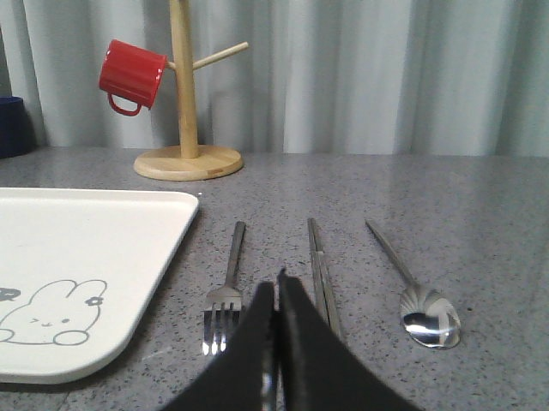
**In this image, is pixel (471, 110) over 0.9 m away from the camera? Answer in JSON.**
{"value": false}

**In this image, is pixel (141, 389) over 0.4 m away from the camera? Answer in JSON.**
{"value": false}

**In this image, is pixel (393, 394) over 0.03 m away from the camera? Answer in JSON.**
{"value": true}

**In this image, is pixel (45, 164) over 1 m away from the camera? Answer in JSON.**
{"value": false}

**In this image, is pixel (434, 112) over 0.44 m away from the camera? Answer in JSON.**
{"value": true}

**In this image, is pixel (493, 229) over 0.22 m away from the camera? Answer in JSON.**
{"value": true}

